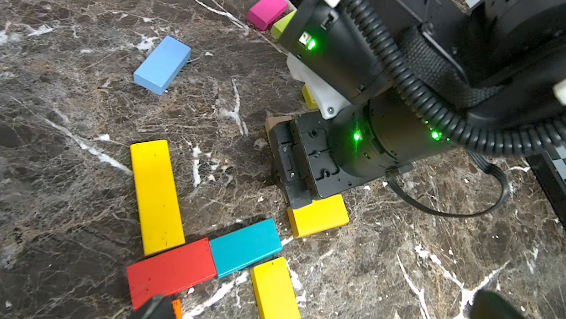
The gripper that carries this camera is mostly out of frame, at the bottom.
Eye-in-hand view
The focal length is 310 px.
What's the spacing between the jaw tips and the red block at pixel (171,271)?
Options: 4.2 centimeters | 8.9 centimeters | 18.9 centimeters | 40.3 centimeters
18.9 centimeters
Is the long yellow block at pixel (156,197) still farther away than 7.5 centimeters along the line the tool tip is pointing?
Options: Yes | No
Yes
To grab the long yellow block at pixel (156,197), do I steer left or right?
Options: right | left
left
How far left or right of the fingertips is the short yellow block at pixel (317,216)?
0.1 centimeters left
Moving forward 40 centimeters along where it's aimed, does the hand stay short of the short yellow block at pixel (317,216)?
Options: No | Yes
No
